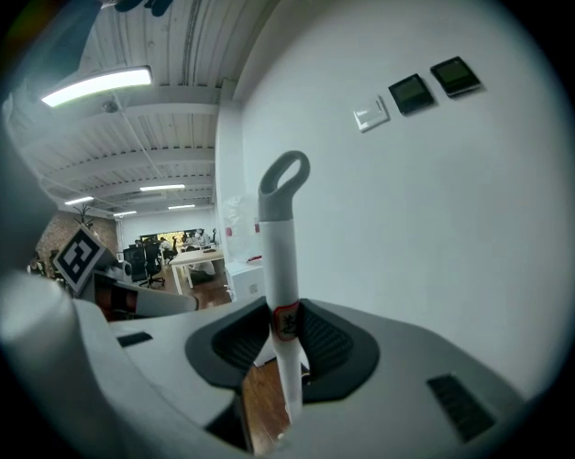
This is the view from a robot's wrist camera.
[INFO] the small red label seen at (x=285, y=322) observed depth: 3.5in
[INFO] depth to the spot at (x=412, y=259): 10.2in
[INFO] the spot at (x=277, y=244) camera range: 3.2in
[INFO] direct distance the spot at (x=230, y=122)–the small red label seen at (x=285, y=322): 71.0in
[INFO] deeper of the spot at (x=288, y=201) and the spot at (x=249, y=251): the spot at (x=249, y=251)
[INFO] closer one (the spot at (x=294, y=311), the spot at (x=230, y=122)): the spot at (x=294, y=311)
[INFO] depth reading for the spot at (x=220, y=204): 49.2in
